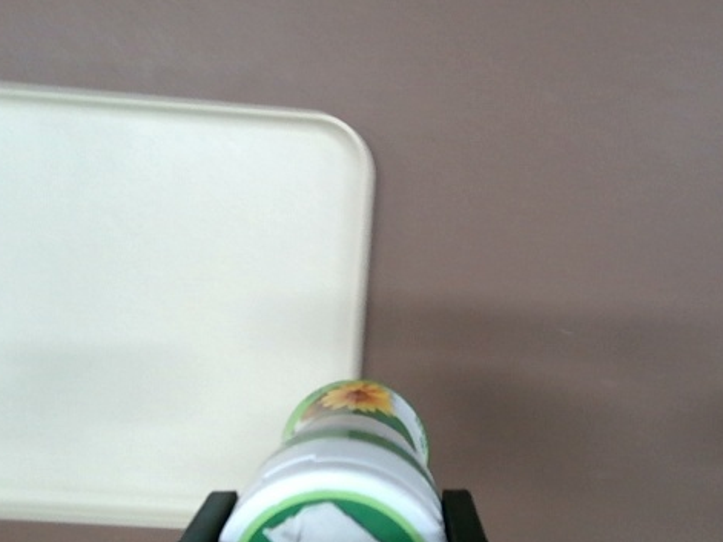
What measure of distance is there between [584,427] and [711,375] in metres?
0.09

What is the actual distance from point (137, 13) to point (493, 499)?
1.242 ft

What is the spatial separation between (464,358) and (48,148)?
11.20 inches

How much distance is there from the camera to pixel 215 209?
0.36 metres

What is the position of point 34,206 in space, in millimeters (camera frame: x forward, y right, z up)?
(363, -197, 39)

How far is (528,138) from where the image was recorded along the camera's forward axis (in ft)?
1.19

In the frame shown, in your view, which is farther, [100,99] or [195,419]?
[195,419]

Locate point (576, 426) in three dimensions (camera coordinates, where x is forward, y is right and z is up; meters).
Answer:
(0.388, 0.145, -0.105)

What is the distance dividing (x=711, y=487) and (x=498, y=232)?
23.9cm

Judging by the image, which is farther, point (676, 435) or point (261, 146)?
point (676, 435)

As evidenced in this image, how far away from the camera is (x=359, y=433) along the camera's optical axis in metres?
0.15

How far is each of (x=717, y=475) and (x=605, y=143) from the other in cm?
24.4

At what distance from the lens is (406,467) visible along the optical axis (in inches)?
5.39

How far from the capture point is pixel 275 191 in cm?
36.3

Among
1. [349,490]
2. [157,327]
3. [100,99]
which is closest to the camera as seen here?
[349,490]

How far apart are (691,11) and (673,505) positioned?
323mm

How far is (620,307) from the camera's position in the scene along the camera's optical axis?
37.7cm

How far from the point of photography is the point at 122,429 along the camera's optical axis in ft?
1.25

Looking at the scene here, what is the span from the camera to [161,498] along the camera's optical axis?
388 millimetres

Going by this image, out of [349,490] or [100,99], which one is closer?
[349,490]

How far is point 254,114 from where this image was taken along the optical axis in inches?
13.91

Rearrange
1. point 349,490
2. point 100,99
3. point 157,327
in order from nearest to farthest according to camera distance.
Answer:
point 349,490 < point 100,99 < point 157,327

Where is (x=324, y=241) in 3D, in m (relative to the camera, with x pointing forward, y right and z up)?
(0.367, -0.022, 0.017)
